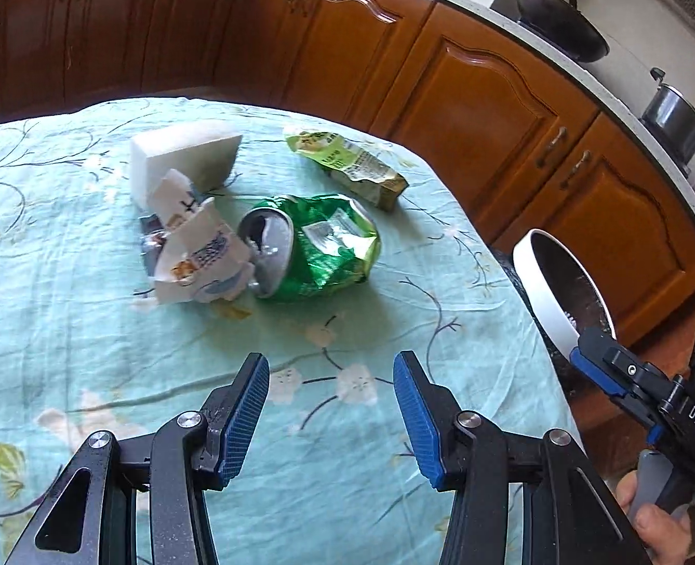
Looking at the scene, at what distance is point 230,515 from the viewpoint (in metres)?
0.106

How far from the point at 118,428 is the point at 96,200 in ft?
0.506

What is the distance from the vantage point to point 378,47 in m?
0.677

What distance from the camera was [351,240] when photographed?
0.192m

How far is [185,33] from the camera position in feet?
2.875

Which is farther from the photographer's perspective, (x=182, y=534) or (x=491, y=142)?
(x=491, y=142)

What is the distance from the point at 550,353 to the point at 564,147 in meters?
0.488

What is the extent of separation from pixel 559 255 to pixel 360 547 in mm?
446

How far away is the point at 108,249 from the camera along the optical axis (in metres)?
0.153

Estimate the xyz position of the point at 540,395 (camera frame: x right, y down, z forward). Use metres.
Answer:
(0.168, 0.097, 0.228)

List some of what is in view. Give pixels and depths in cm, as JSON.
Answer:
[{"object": "light green flowered cloth", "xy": [57, 300], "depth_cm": 12.1}, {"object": "crushed green can", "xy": [312, 247], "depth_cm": 17.9}, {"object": "green-yellow snack packet", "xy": [348, 165], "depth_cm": 27.7}, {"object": "torn white wrapper", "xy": [198, 256], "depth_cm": 13.7}, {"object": "white foam block", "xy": [183, 159], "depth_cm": 16.8}]

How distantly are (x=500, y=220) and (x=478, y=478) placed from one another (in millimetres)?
737

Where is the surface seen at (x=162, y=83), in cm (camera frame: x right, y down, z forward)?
(-77.4, -85.0, 100.6)

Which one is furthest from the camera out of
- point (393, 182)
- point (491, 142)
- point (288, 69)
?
point (288, 69)

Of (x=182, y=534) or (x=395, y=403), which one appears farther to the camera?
(x=395, y=403)

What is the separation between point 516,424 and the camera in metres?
0.198

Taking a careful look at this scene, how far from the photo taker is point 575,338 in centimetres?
26.1

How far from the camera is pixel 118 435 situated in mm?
104
